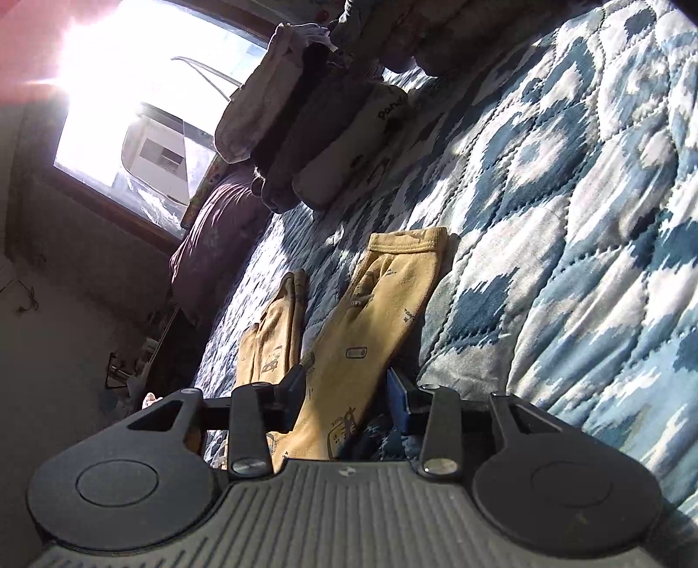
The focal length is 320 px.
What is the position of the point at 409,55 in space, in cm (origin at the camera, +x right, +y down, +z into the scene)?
(8.0, -29.5, 31.6)

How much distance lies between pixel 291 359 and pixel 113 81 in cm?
219.7

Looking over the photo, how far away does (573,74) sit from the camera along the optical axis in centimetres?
11.5

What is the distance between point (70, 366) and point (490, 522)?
2344 mm

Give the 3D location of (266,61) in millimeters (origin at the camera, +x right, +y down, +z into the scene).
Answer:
(-113, -333, 369)

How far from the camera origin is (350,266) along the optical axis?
267 mm

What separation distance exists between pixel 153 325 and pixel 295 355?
7.351ft

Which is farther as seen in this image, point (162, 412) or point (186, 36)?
point (186, 36)

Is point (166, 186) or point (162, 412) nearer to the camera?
point (162, 412)

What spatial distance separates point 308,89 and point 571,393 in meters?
0.46

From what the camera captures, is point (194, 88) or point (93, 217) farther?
point (93, 217)

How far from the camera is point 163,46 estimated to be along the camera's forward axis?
123.9 cm

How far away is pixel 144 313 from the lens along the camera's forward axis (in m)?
2.12

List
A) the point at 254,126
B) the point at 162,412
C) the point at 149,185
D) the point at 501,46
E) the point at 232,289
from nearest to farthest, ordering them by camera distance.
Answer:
the point at 162,412, the point at 501,46, the point at 254,126, the point at 232,289, the point at 149,185

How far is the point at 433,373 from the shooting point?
0.13m

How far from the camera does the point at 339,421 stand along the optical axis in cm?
17.0

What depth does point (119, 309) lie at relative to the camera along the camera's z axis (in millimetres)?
2072

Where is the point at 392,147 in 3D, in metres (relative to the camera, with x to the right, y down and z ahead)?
(0.051, -0.157, 0.321)

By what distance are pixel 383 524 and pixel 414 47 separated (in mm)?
429

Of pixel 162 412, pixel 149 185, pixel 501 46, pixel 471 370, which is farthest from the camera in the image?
pixel 149 185

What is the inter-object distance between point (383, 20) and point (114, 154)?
2.04 metres

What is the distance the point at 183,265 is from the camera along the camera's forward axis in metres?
1.34

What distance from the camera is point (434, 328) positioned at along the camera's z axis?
0.467 ft
